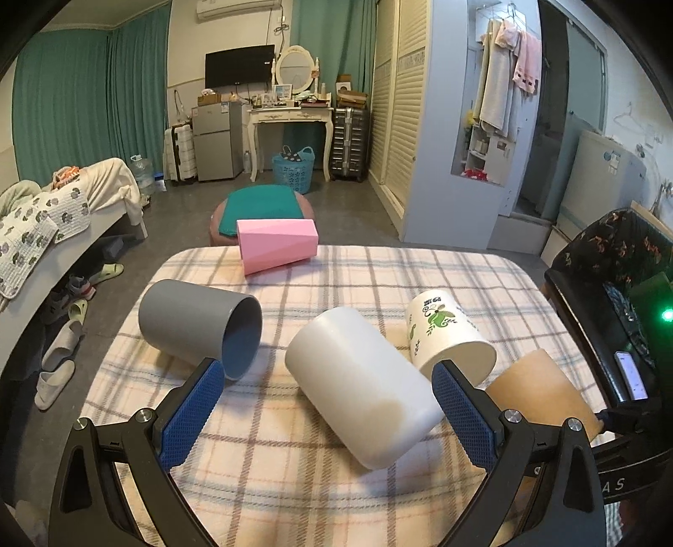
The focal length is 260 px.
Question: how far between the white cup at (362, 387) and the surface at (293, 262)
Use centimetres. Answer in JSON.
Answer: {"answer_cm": 23.2}

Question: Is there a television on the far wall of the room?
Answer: Yes, a black one.

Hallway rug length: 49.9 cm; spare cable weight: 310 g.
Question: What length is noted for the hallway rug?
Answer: The hallway rug is noted as 49.9 cm long.

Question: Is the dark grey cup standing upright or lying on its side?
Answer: The dark grey cup is lying on its side.

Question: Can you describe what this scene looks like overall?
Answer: A black two-fingered gripper faces a table with a plaid cloth, where several cups and a pink box are set out. Behind it is a lived-in room with a bed on the left, green curtains, a small fridge, a white vanity with a mirror and suitcases. On the right, clothes hang near a doorway and a white appliance.

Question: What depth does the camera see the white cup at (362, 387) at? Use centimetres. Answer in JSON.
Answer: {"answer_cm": 14.0}

